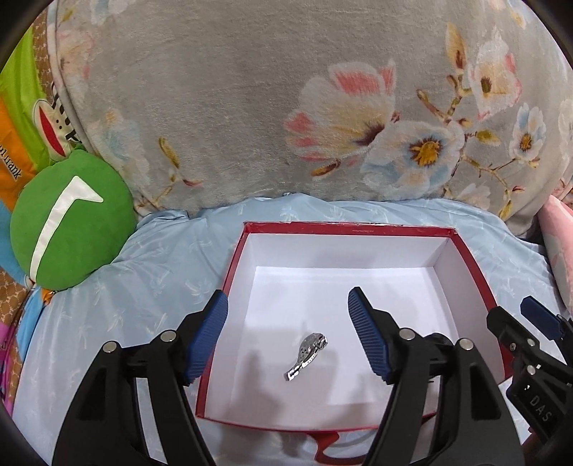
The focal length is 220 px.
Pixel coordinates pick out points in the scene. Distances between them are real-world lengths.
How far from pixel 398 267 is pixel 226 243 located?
30.0cm

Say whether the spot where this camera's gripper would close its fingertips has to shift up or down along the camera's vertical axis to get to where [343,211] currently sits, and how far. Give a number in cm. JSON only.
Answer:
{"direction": "up", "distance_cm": 7.2}

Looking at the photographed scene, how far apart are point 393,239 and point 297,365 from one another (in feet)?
0.714

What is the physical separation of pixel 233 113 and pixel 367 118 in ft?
0.689

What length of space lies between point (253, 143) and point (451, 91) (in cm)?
35.7

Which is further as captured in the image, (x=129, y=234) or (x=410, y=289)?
(x=129, y=234)

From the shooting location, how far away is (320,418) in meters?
0.178

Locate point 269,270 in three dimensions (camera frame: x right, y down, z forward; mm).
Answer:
(-27, 60, 348)

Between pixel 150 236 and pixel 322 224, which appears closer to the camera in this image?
pixel 322 224

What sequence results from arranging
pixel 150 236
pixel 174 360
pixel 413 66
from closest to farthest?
pixel 174 360
pixel 413 66
pixel 150 236

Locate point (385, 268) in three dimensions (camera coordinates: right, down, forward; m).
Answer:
(0.165, 0.059, 0.338)

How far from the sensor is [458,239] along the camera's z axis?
0.263 meters

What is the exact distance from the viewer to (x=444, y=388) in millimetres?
52

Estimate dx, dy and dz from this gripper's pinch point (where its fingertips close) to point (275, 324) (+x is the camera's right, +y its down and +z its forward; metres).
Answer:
(-0.014, 0.087, 0.147)

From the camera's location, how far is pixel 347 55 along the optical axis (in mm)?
218

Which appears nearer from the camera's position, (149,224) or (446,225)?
(446,225)

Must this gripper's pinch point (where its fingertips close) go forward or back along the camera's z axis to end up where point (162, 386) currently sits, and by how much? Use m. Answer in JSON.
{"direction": "back", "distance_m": 0.083}

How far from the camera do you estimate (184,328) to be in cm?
7.9

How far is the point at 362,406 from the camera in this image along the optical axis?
0.601 ft

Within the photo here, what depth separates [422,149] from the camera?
32.7 cm

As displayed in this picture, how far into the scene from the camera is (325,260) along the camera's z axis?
0.333 m

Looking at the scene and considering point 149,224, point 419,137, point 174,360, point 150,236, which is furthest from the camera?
point 149,224

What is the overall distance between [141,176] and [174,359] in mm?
456

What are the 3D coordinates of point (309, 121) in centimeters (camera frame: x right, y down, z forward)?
(3.7, -17.3, 31.1)

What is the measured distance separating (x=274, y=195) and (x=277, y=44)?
0.942ft

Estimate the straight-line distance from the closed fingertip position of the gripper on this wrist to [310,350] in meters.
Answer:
0.156

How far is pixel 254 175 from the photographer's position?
1.322ft
